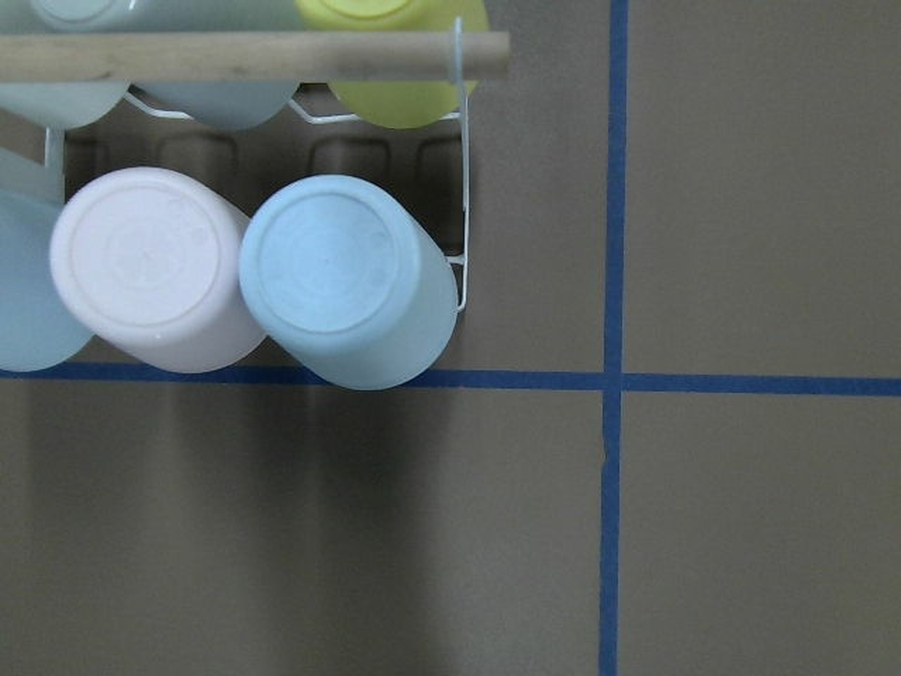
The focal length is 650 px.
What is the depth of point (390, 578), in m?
0.354
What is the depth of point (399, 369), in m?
0.234
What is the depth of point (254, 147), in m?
0.362
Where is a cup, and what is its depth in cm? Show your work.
Pixel: (145, 245)
Edges: (56, 286), (237, 259)
Apparent size = √((237 − 56)² + (286 − 259)²) = 183 px
Actual size ≈ 5.5 cm
Depth = focal length × actual size ÷ apparent size = 650 × 5.5 ÷ 183 = 19.5 cm
